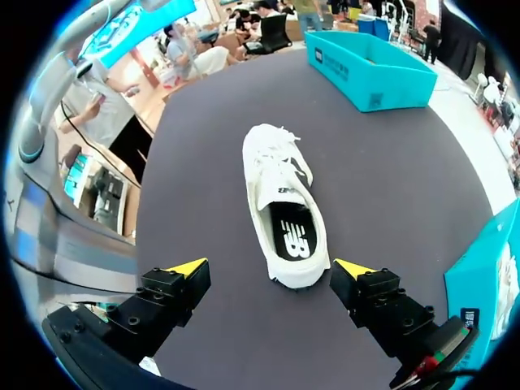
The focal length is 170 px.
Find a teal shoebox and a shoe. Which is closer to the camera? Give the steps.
Teal shoebox: pixel (379, 77), depth ≈ 24.7 cm
Shoe: pixel (275, 197), depth ≈ 18.7 cm
Comparison: 18.7 < 24.7
Closer to the camera: shoe
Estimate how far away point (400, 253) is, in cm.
21.5
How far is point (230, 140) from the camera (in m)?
0.385
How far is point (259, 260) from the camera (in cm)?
26.3
